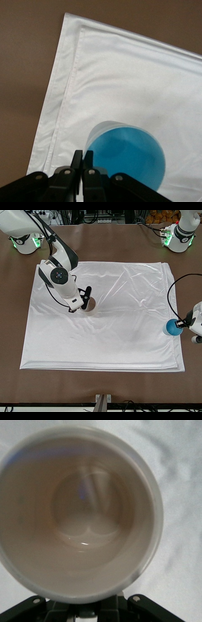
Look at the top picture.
The spot at pixel (52, 125) lies at roughly 397 mm from the camera.
For the spot at pixel (112, 88) versus the cup seen at (126, 158), closer to the camera is the cup seen at (126, 158).
In camera coordinates, the cloth seen at (147, 84) has a depth of 404 mm.
The camera is separated from the spot at pixel (57, 115) by 394 mm.
